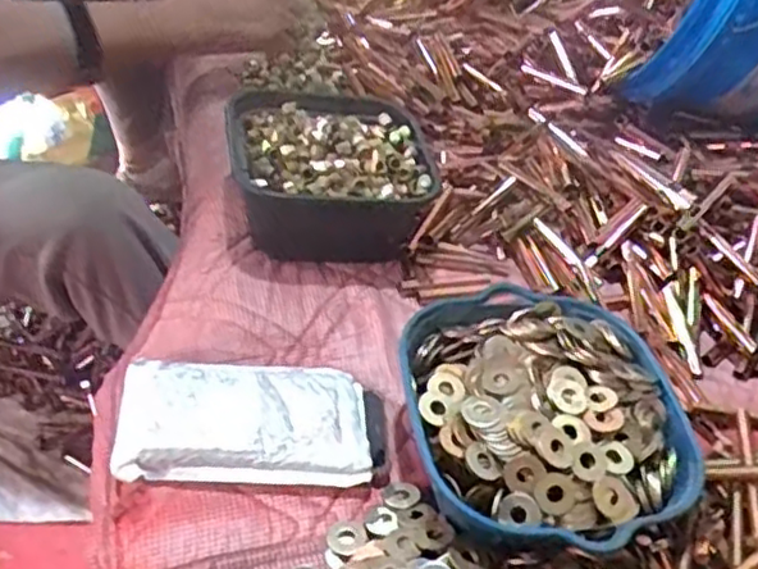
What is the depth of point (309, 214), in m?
0.67
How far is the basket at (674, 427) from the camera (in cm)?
54.6
